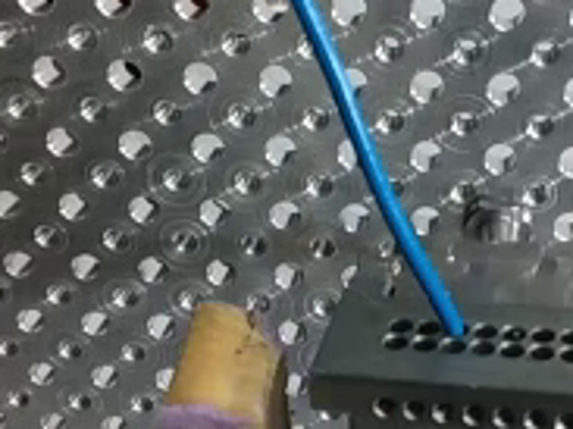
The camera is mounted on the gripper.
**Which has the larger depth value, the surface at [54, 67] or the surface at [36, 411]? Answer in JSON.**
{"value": "surface at [36, 411]"}

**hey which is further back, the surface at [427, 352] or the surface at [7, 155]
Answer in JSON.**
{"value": "surface at [7, 155]"}

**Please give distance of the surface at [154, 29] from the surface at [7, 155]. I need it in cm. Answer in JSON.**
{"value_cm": 6.1}

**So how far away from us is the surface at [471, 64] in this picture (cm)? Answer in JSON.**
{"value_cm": 24.6}

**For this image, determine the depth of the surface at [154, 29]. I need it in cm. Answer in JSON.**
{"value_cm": 26.0}

